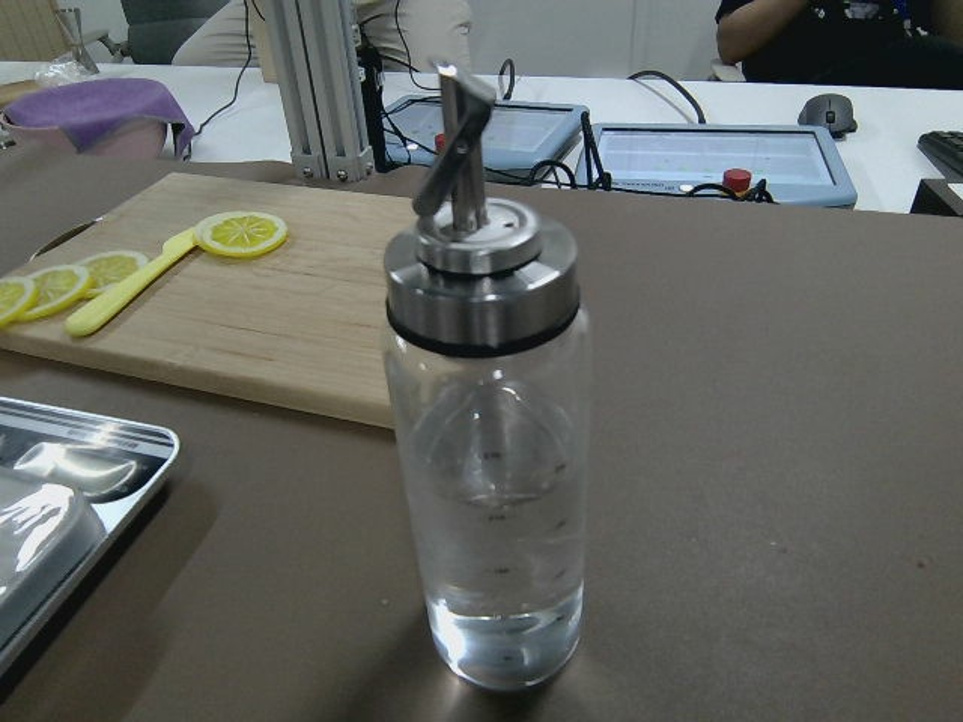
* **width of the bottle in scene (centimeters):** 5.7
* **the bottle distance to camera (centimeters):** 18.9
